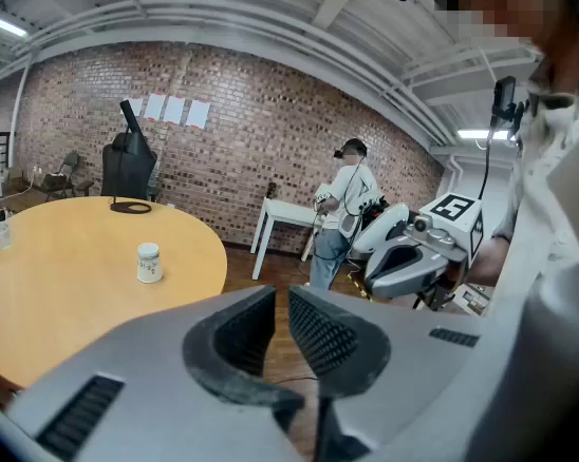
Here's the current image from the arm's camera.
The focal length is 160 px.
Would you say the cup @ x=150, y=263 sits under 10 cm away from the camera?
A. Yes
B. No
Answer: B.
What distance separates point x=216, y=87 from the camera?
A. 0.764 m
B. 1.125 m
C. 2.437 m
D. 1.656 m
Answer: B.
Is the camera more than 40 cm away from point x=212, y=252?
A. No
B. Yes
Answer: B.
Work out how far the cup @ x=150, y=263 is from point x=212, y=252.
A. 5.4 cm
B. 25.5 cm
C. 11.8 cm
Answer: B.
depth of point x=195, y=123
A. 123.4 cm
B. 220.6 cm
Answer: A.
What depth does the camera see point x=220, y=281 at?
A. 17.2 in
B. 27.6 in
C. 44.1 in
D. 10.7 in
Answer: A.
